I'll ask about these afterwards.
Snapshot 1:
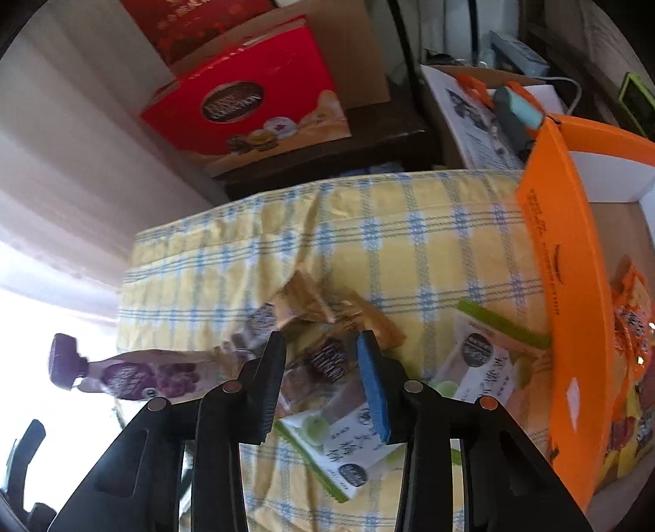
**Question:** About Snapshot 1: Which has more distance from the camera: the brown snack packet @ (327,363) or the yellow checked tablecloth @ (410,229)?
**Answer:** The yellow checked tablecloth.

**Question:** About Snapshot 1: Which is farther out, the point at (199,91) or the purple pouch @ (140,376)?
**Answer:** The point at (199,91) lies farther out.

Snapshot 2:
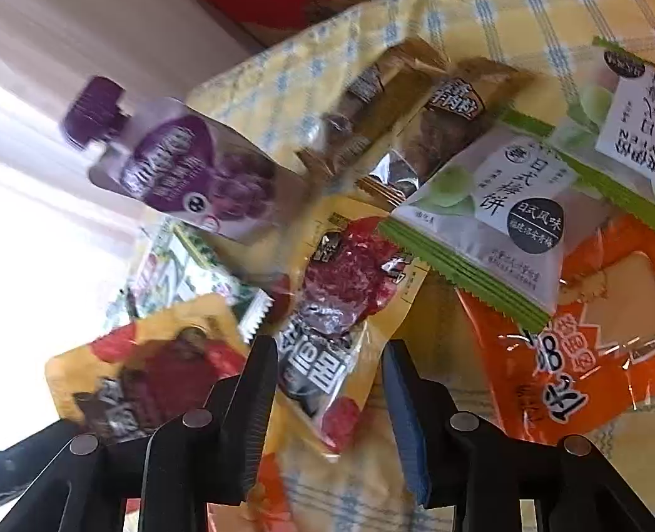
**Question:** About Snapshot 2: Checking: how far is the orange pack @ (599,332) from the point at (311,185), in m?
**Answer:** approx 0.148 meters

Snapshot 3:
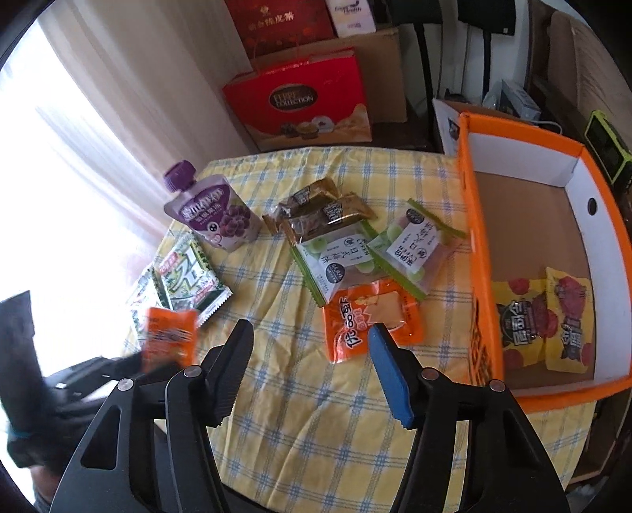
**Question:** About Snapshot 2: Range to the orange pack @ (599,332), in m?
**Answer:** The camera is 0.091 meters from the orange pack @ (599,332).

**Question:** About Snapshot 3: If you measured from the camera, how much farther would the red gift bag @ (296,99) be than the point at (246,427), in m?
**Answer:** The gap is 0.295 meters.

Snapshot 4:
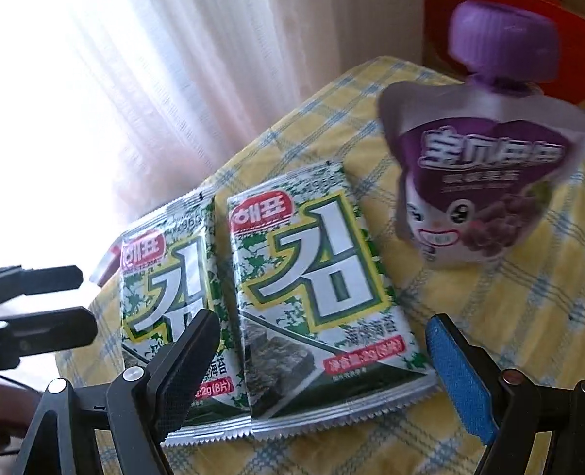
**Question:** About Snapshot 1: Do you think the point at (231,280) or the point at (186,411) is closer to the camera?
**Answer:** Should be the point at (186,411).

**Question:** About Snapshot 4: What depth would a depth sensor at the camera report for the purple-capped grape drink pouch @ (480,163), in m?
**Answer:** Approximately 0.080 meters.

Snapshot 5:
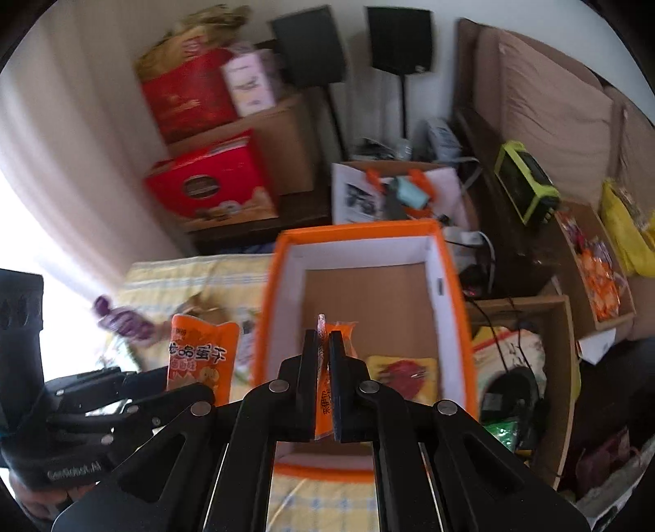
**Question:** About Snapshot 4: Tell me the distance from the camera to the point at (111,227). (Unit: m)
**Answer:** I'd estimate 0.405 meters.

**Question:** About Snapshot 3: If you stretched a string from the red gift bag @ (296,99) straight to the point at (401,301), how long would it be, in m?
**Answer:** Approximately 0.506 meters.

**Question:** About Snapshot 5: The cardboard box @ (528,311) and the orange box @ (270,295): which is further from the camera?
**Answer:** The cardboard box is the more distant one.

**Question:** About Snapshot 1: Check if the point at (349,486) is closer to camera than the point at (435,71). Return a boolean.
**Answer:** true

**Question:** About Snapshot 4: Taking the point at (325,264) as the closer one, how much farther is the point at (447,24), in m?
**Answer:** The point at (447,24) is farther by 0.206 meters.

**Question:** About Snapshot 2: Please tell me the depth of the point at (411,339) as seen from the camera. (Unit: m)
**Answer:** Around 0.138 meters.

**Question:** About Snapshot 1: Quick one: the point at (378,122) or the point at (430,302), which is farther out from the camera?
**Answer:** The point at (378,122) is further away.

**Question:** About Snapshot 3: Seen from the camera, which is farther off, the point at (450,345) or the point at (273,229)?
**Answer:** Looks like the point at (273,229).

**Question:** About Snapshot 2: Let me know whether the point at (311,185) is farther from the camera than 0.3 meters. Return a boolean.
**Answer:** false

